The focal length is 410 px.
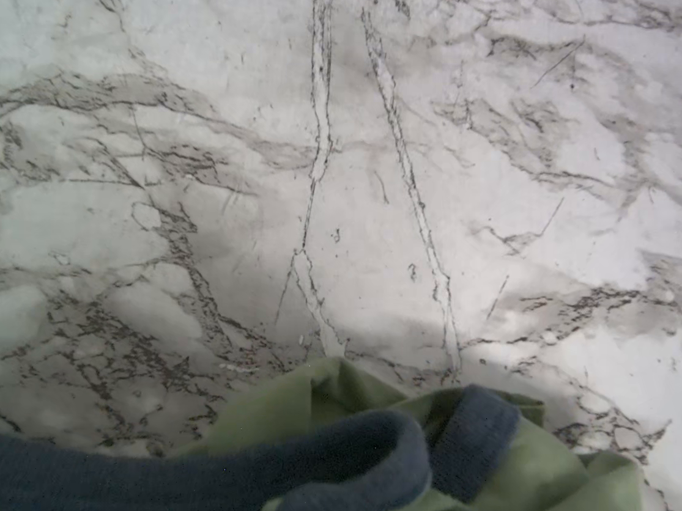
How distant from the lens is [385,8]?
0.21 meters

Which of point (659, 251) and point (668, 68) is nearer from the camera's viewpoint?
point (659, 251)

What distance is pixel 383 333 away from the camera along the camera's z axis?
16.1cm

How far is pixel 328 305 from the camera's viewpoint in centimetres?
15.9

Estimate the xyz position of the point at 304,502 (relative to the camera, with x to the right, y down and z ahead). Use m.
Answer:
(-0.007, 0.042, 0.070)

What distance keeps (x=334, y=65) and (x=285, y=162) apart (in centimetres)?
5.2

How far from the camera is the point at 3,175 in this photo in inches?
5.64

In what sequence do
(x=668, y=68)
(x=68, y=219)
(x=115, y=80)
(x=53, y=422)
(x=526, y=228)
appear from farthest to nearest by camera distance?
(x=668, y=68)
(x=526, y=228)
(x=115, y=80)
(x=68, y=219)
(x=53, y=422)

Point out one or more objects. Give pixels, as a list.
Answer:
- blue-grey band (80, 485)

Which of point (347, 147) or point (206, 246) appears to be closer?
point (206, 246)

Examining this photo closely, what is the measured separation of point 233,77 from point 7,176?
95 millimetres

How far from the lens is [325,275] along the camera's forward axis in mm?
162

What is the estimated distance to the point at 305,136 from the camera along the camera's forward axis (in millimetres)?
179

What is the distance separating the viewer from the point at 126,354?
13.5cm

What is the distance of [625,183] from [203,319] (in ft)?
0.67

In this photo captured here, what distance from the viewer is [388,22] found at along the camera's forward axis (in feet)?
0.69

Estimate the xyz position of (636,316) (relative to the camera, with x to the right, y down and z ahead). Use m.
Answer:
(0.128, 0.026, 0.192)

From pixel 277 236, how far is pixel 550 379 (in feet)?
0.40
